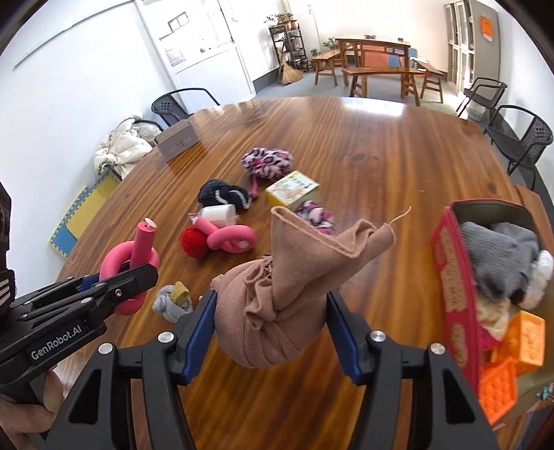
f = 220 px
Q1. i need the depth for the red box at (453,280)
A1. 16.0 centimeters.

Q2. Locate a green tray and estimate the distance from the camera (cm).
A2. Not found.

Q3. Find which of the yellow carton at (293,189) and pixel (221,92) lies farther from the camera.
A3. Pixel (221,92).

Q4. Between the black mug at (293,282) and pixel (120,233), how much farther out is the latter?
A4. No black mug in view.

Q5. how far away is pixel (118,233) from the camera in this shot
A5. 37.4 centimeters.

